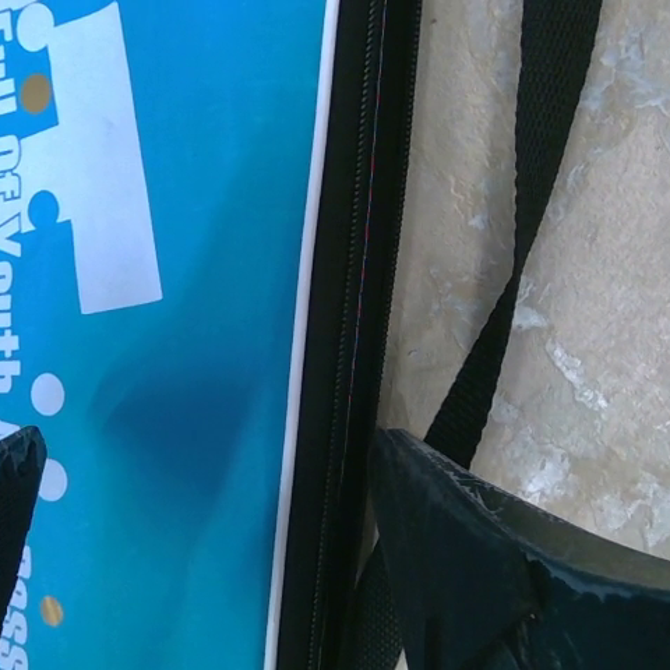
how far is the black webbing strap seen at [547, 28] away from the gripper tips
I need it in mm. Estimated at 131 millimetres.
Relative to my gripper, is the blue cover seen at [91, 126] on the left or the right? Left, that's it.
how far do the fingers have to go forward to get to the blue cover
I need it in mm. Roughly 73 millimetres.
